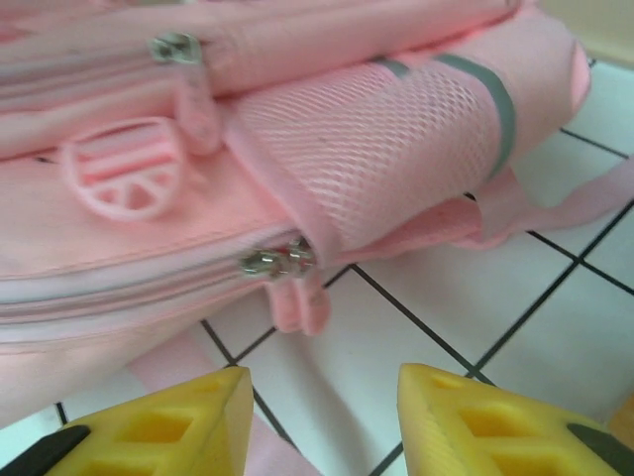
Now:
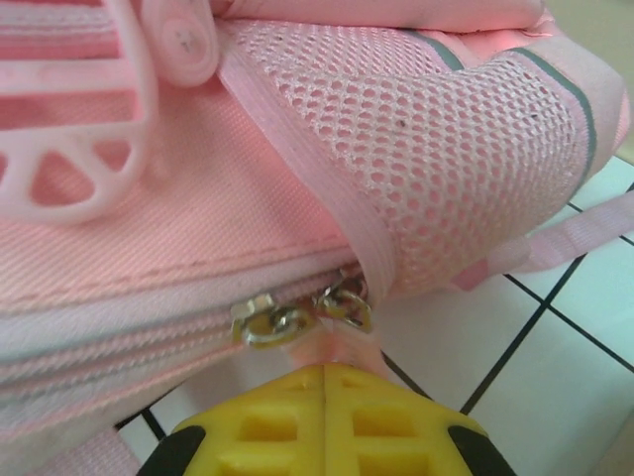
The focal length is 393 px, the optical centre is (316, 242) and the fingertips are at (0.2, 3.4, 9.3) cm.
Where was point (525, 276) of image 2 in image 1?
[553, 233]
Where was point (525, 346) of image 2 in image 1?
[554, 298]
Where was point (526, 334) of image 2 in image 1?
[556, 288]
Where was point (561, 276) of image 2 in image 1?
[597, 233]
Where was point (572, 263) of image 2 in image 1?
[611, 219]
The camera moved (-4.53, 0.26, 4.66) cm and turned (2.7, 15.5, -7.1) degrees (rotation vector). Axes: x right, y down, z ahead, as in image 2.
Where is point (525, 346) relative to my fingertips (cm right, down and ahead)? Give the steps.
In image 1: (554, 298)
Lens distortion: small
Without the rotation = (554, 298) rotated by (-2.7, -15.5, 7.1) degrees = (419, 330)
Parallax in x = 419 - 525 = -106 px
Pixels from centre = 419 - 316 = 103 px
Depth = (focal length * move right - pixels from centre * move ahead) / parallax = (393 * (-4.53) - 103 * 4.66) / (-106) = (-1780.29 - 479.98) / (-106) = -2260.27 / (-106) = 21.3 cm
Right of the camera ~ 11.5 cm
Down from the camera ~ 5.7 cm
Offset = (right, down, depth) - fingertips = (11.5, 5.7, 21.3) - (0.2, 3.4, 9.3) = (11.3, 2.3, 12.0) cm
Between the fingers? no
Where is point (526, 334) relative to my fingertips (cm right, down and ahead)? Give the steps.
In image 1: (556, 288)
Lens distortion: small
Without the rotation = (556, 288) rotated by (-2.7, -15.5, 7.1) degrees = (422, 321)
Parallax in x = 422 - 526 = -104 px
Pixels from centre = 422 - 316 = 106 px
Depth = (focal length * move right - pixels from centre * move ahead) / parallax = (393 * (-4.53) - 106 * 4.66) / (-104) = (-1780.29 - 493.96) / (-104) = -2274.25 / (-104) = 21.9 cm
Right of the camera ~ 11.9 cm
Down from the camera ~ 5.2 cm
Offset = (right, down, depth) - fingertips = (11.9, 5.2, 21.9) - (0.2, 3.4, 9.3) = (11.7, 1.8, 12.6) cm
Between the fingers? no
